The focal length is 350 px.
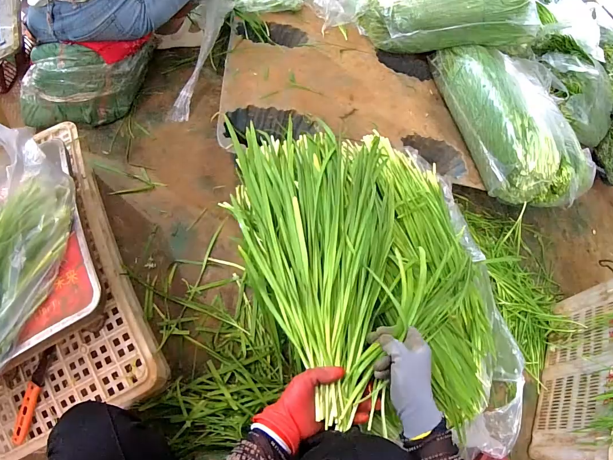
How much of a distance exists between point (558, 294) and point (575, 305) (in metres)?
0.168

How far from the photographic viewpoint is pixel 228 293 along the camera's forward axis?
2.406 feet

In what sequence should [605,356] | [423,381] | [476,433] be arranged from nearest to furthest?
[423,381] → [476,433] → [605,356]

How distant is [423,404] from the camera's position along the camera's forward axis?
0.361 metres

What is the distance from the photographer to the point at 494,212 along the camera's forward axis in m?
1.086

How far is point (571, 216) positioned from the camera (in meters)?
1.313

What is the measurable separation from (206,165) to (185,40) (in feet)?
1.643

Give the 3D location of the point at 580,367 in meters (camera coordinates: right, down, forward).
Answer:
(0.795, 0.381, 0.730)

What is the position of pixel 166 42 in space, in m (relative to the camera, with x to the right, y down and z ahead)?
(-0.458, -0.610, 0.947)

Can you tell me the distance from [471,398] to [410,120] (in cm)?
75.3

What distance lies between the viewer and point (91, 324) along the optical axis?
0.469 meters

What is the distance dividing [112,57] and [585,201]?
2017mm

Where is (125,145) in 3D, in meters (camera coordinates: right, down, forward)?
(-0.472, -0.229, 0.807)

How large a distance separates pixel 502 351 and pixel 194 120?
3.169 ft

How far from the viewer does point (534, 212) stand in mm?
1128

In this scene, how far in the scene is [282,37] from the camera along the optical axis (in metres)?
1.007

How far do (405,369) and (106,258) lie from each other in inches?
19.46

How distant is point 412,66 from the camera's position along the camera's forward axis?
3.556 feet

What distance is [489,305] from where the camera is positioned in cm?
71.1

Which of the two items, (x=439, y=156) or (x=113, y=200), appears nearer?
(x=113, y=200)

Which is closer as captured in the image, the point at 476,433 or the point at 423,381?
the point at 423,381

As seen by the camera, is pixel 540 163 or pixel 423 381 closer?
pixel 423 381

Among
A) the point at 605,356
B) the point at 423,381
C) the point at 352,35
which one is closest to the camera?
the point at 423,381
